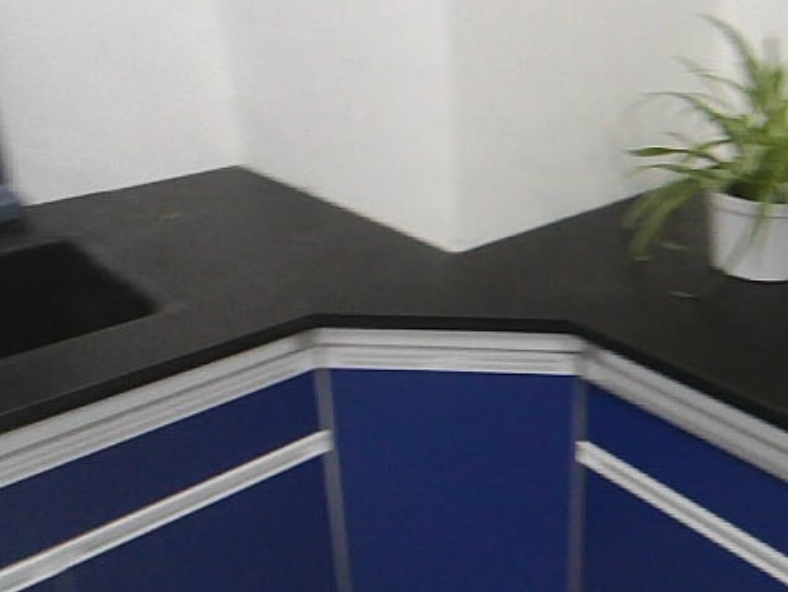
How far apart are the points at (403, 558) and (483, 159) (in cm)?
66.2
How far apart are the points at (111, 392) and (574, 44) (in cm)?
93.6
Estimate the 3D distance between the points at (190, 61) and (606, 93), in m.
0.845
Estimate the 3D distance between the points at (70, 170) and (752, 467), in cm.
137.9
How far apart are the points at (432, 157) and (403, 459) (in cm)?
46.9
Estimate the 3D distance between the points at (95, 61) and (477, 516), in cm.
111.9
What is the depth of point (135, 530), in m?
1.225
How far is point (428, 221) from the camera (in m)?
1.430
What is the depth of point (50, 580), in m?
1.146
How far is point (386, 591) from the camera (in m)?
1.478
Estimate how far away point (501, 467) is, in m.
1.376
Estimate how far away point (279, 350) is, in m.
1.286
